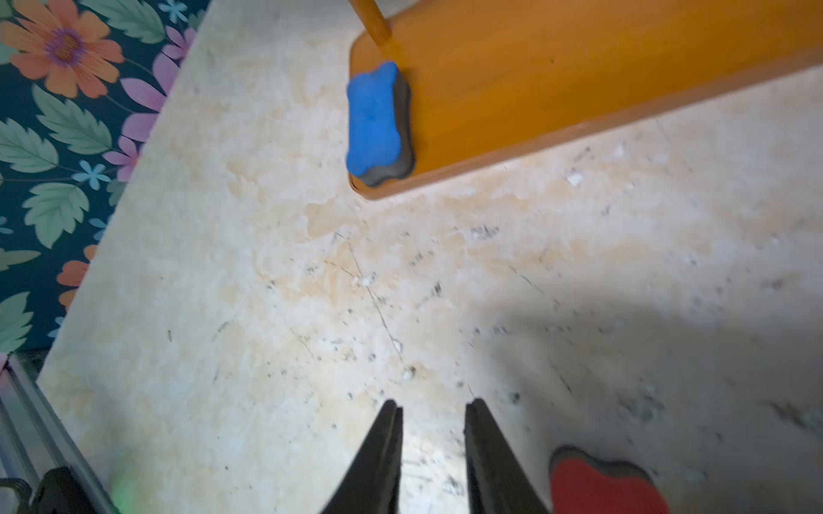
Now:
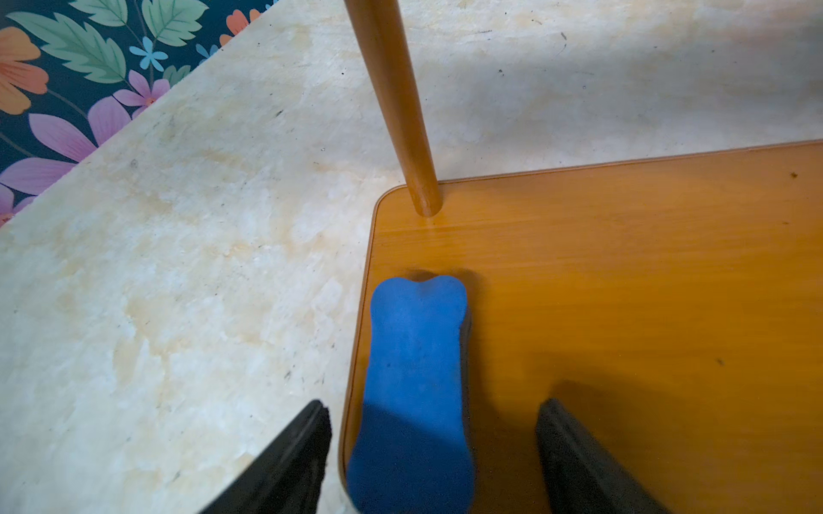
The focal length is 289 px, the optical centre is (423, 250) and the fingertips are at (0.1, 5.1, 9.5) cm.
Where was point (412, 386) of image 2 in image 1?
[371, 118]
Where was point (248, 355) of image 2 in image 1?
[297, 165]
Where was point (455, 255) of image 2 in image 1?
[401, 62]
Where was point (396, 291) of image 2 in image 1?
[359, 79]
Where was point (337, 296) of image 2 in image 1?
[338, 116]
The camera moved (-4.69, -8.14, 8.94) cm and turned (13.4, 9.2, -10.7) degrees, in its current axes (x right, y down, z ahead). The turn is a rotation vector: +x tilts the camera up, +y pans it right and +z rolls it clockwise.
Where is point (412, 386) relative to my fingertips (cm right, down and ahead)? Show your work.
Match in image 1: (371, 118)
Lens distortion: small, but non-square pixels can throw off triangulation
Depth by eye ≈ 9.2 cm
Right of the camera ≈ -0.4 cm
Down from the camera ≈ 4.1 cm
Offset = (right, down, depth) − fingertips = (-0.4, 4.1, 9.2) − (0.1, 5.1, 9.5) = (-0.5, -1.0, -0.3) cm
Is that point where the fingertips would close? yes
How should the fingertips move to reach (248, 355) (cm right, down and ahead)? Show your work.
Match in image 1: (297, 165)
Lens distortion: small, but non-square pixels can throw off triangulation
Depth by eye ≈ 14.0 cm
Right of the camera ≈ -8.5 cm
Down from the camera ≈ 4.8 cm
Offset = (right, down, depth) − fingertips = (-8.5, 4.8, 14.0) − (0.1, 5.1, 9.5) = (-8.6, -0.3, 4.5) cm
Is that point where the fingertips would close? no
